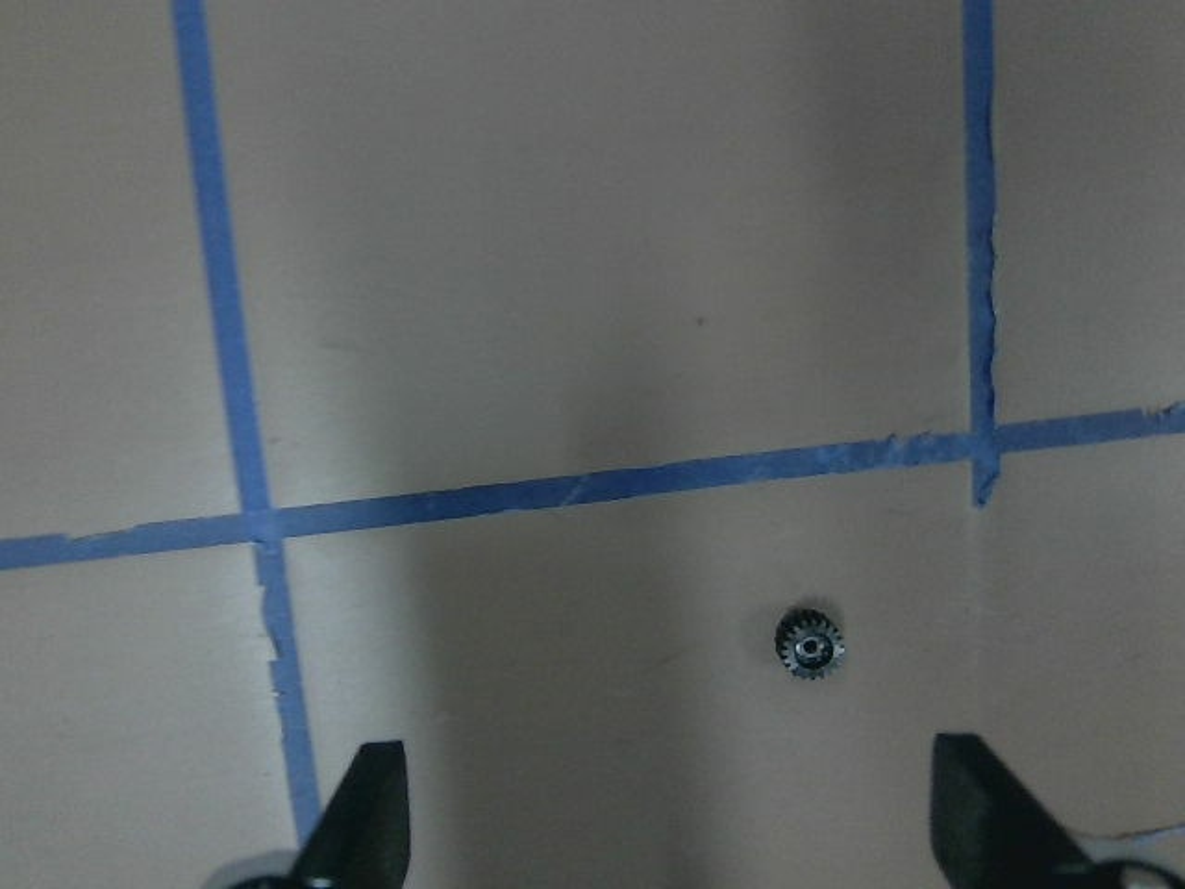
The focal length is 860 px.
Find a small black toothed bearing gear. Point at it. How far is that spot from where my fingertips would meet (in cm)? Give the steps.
Where the fingertips would meet: pixel (664, 755), depth: about 16.0 cm
Small black toothed bearing gear: pixel (811, 649), depth: about 29.5 cm
Ahead = object depth - fingertip depth = 29.5 - 16.0 = 13.5 cm
Right of the fingertips: about 6.1 cm
Down from the fingertips: about 1.2 cm
Distance = sqrt(ahead^2 + right^2 + down^2) = sqrt(13.5^2 + 6.1^2 + 1.2^2) = 14.9 cm
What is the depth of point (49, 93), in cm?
26.3
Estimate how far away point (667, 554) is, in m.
0.292
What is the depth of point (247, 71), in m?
0.265
